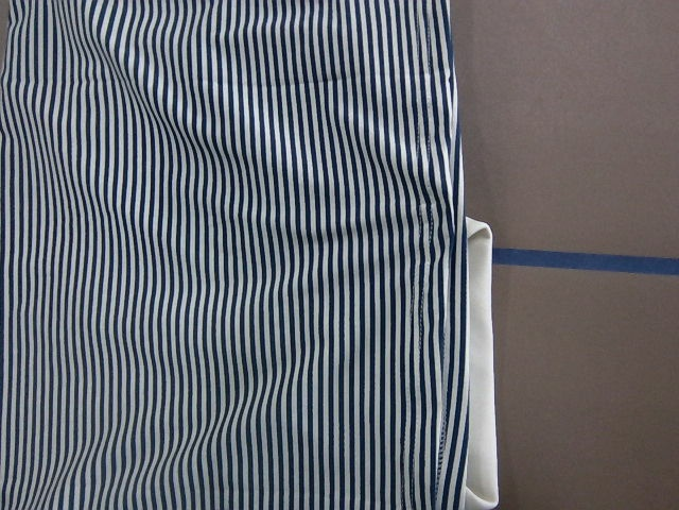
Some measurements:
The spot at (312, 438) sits 30 centimetres from the camera.
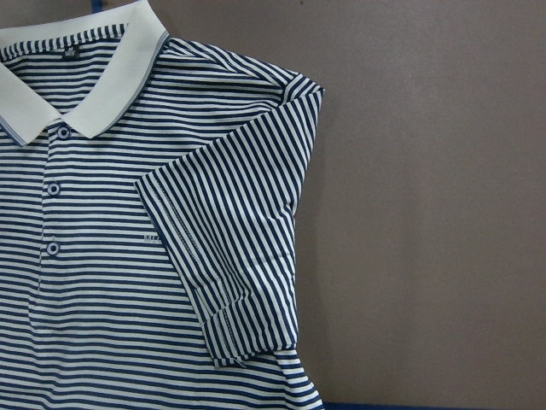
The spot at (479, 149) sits 30 centimetres from the camera.
